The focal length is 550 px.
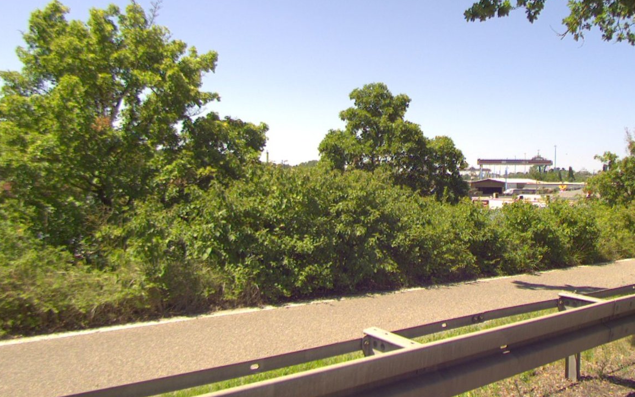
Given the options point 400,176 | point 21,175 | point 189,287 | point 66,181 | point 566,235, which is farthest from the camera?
point 400,176

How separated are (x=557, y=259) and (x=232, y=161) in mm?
6711

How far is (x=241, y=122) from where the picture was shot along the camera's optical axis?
1007 centimetres

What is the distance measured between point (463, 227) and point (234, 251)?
4232 mm

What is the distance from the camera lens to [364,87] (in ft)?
54.5

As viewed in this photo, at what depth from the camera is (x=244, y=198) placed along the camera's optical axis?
7.32 metres

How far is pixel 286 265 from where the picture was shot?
683 cm

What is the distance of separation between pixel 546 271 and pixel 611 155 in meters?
16.2

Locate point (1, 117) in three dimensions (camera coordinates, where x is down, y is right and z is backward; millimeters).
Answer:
(-1141, -4621, -8583)

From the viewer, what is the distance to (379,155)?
15.3 metres

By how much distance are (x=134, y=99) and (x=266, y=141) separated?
8.50ft

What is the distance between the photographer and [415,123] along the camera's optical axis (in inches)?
651

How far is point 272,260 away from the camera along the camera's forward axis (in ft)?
22.4

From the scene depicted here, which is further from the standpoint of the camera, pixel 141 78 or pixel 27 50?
pixel 27 50

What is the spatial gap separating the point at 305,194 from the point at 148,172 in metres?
2.26

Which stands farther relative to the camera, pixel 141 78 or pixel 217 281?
pixel 141 78

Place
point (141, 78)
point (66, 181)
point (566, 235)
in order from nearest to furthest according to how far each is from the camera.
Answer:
point (141, 78), point (66, 181), point (566, 235)

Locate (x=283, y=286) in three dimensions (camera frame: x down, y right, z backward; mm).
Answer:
(1031, -392, -6707)

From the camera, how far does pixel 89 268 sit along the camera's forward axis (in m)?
6.93

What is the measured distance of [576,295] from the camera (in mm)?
7481

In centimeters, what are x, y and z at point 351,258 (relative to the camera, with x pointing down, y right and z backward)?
(81, 48, -766)

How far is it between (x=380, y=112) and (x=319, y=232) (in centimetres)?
1015

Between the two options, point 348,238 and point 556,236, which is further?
point 556,236
